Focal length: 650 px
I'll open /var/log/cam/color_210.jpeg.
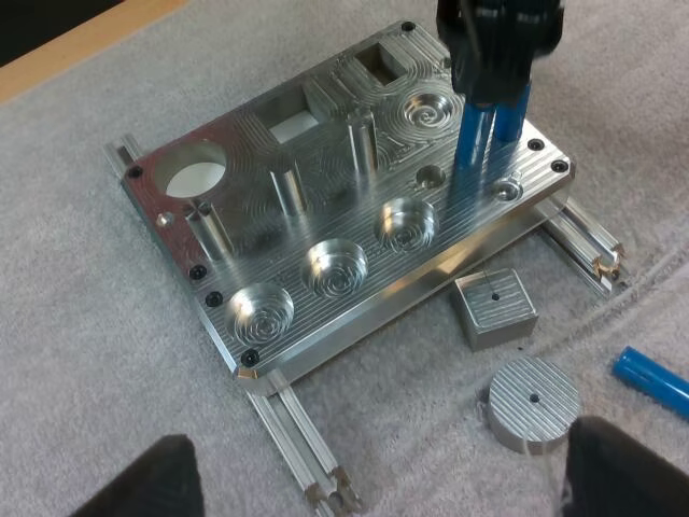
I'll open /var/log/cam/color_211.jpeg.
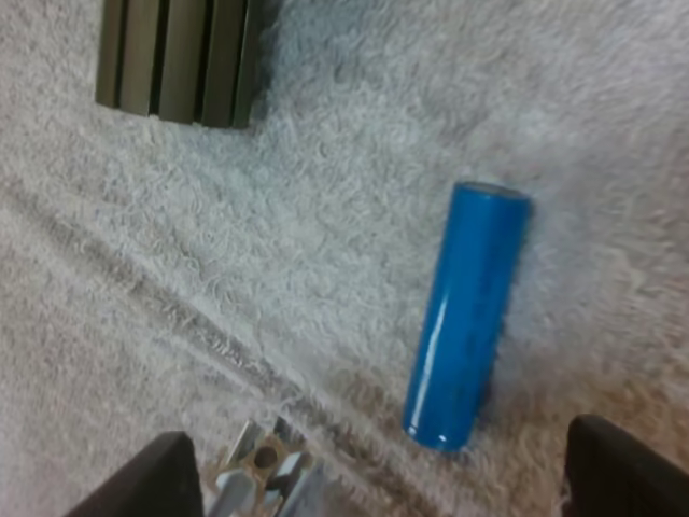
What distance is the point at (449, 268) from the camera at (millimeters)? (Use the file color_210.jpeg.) About 404 mm.
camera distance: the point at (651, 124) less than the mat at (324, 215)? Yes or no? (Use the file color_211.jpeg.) Yes.
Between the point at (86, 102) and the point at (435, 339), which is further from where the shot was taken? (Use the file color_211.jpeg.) The point at (86, 102).
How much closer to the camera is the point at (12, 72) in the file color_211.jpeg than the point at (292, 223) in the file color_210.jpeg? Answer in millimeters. 174 mm.
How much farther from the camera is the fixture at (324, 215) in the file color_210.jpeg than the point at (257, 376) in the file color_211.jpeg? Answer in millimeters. 205 mm.
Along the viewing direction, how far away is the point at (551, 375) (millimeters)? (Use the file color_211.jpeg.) About 161 mm.
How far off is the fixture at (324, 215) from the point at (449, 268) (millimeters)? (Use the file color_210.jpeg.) About 84 mm.
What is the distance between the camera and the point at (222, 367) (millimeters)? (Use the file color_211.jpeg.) About 212 mm.
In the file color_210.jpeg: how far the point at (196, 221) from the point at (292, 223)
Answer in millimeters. About 64 mm.
